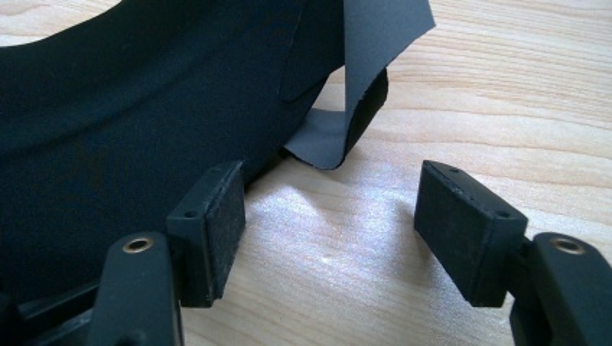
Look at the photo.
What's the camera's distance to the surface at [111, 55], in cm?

approx. 14.2 centimetres

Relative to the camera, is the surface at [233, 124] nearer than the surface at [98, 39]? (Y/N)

Y

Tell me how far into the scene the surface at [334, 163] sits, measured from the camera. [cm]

approx. 11.1 centimetres

